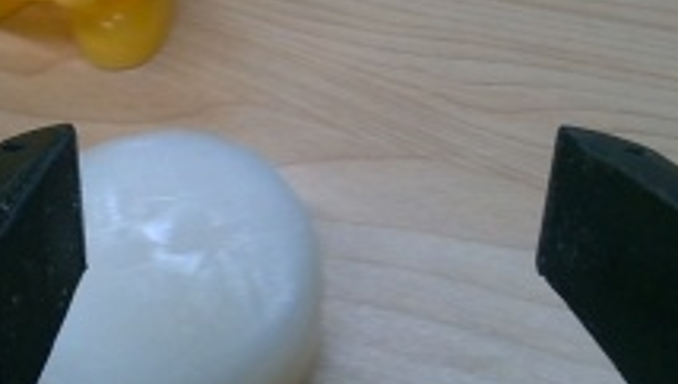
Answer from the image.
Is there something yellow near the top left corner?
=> Yes, there is.
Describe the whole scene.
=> Two black gripper fingers come in from the left and right edges over a light wood-grain surface. A shiny, rounded white object is at the lower left, partly hidden by the left finger. Part of a glossy yellow object shows at the top left.
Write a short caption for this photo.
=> A smooth, rounded white object sits on a wood-grain surface between two black gripper fingers.
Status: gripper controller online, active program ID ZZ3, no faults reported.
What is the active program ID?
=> ZZ3
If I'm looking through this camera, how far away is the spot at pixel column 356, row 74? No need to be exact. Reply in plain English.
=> The camera is 203 mm from the spot at pixel column 356, row 74.
